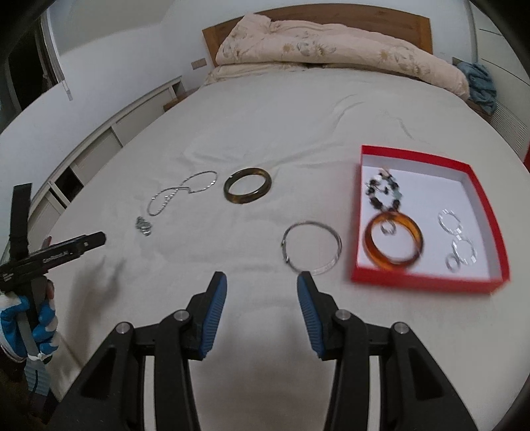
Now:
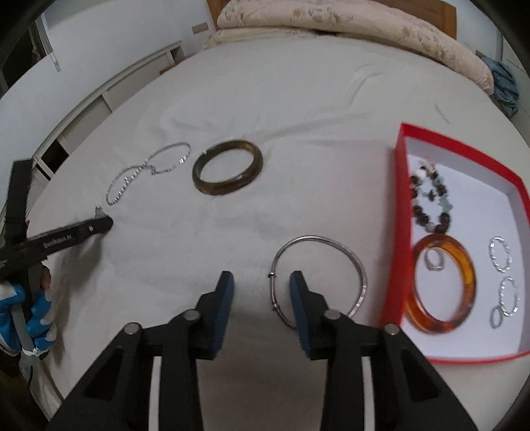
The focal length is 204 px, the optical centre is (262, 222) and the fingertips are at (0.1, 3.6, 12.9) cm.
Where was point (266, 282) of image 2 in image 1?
[280, 248]
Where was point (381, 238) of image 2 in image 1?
[350, 218]
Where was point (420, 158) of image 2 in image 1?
[378, 168]
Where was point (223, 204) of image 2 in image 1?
[247, 208]
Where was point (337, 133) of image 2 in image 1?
[321, 157]
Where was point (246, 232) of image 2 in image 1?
[264, 222]
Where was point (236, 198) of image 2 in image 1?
[256, 204]
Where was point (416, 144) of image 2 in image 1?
[375, 158]
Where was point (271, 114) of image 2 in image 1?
[275, 148]
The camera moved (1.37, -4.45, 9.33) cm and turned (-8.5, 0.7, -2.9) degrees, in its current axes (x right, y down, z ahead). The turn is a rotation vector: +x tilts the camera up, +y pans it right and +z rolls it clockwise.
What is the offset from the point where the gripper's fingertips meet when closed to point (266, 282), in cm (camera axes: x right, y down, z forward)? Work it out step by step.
Same point in image 1: (280, 248)
Lens distortion: small
Corrected for the turn = (280, 248) rotated by (8.5, -0.7, 2.9) degrees = (277, 218)
Parallax in y = 218 − 282 = -64 px
Pixels from centre = 218 − 222 = -4 px
Depth = (focal length × move down − pixels from centre × move ahead) ÷ parallax = (204 × (-4.45) − (-4) × 9.33) ÷ (-64) = (-907.8 − (-37.32)) ÷ (-64) = -870.48 ÷ (-64) = 13.6 cm
Right of the camera ≈ 0.3 cm
Down from the camera ≈ 4.2 cm
From the fingertips = (right, down, depth) − fingertips = (0.3, 4.2, 13.6) − (0.1, 3.6, 12.9) = (0.2, 0.6, 0.7) cm
Would the fingertips close on that exact spot? maybe
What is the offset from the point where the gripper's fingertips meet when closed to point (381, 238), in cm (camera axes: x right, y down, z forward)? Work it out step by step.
Same point in image 1: (350, 218)
Lens distortion: noticeable, but triangulation still works here
Corrected for the turn = (350, 218) rotated by (8.5, -0.7, 2.9) degrees = (349, 192)
Parallax in y = 192 − 238 = -46 px
Pixels from centre = 192 − 222 = -30 px
Depth = (focal length × move down − pixels from centre × move ahead) ÷ parallax = (204 × (-4.45) − (-30) × 9.33) ÷ (-46) = (-907.8 − (-279.9)) ÷ (-46) = -627.9 ÷ (-46) = 13.7 cm
Right of the camera ≈ 9.1 cm
Down from the camera ≈ 1.2 cm
From the fingertips = (right, down, depth) − fingertips = (9.1, 1.2, 13.7) − (0.1, 3.6, 12.9) = (9.0, -2.4, 0.8) cm
Would the fingertips close on that exact spot? no
